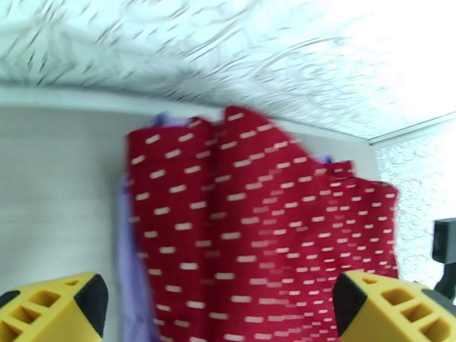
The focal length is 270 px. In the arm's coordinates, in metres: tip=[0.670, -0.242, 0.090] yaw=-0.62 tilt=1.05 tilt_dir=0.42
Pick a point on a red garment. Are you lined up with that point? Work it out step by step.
Red garment: at (244, 177)
Where the gripper would land if lowered straight down: (150, 287)
Error right in the image ~ 0.031 m
Error up in the image ~ 0.058 m
Image right, in the arm's axes = (cos(yaw), sin(yaw)) = (cos(-0.62), sin(-0.62)) = (0.814, -0.581)
Image up, in the arm's axes = (-sin(yaw), cos(yaw)) = (0.581, 0.814)
Move = error right * image right + error up * image up = 0.031 * (0.814, -0.581) + 0.058 * (0.581, 0.814) = (0.059, 0.029) m
New position = tip + move = (0.670, -0.242) + (0.059, 0.029) = (0.729, -0.213) m
Distance to move = sqrt(0.059**2 + 0.029**2) = 0.066 m
Lined up (within 0.02 m)? 0.066 >= 0.02, so no
